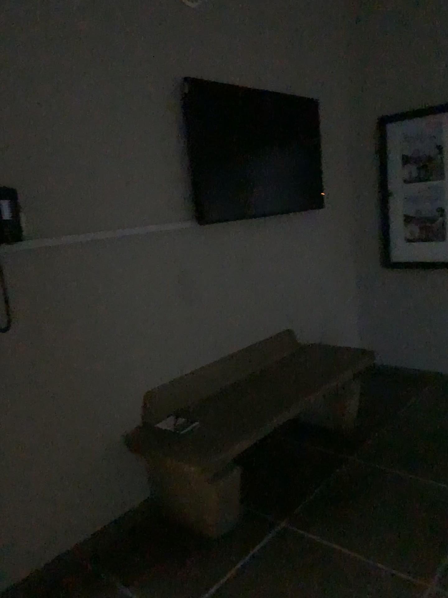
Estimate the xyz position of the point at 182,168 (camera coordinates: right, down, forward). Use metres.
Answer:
(-0.21, -0.65, 2.60)

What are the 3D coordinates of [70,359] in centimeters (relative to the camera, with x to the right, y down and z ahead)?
(-67, 29, 216)

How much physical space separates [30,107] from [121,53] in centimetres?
56

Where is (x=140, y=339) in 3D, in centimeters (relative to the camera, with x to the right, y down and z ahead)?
(-41, 23, 245)

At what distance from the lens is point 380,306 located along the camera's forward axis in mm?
4004

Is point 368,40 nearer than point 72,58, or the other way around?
point 72,58

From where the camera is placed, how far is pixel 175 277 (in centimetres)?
261

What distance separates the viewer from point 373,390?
3.68 meters

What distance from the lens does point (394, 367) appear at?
158 inches

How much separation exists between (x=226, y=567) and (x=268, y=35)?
2947 mm

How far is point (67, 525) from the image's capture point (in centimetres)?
218

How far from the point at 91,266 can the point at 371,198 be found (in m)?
2.51

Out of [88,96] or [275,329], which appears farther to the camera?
[275,329]

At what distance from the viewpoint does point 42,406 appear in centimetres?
206

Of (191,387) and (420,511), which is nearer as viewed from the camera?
(420,511)

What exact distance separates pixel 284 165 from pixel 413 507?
205 centimetres

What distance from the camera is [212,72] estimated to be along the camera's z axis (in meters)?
2.74

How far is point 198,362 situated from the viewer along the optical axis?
277cm

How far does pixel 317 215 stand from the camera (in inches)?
144

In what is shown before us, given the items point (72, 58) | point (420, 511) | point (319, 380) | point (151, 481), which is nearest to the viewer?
point (72, 58)

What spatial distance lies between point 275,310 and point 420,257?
130 centimetres

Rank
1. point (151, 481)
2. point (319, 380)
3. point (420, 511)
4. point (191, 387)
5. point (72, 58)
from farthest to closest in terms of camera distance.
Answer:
point (319, 380) → point (191, 387) → point (151, 481) → point (420, 511) → point (72, 58)

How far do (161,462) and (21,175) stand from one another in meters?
1.45
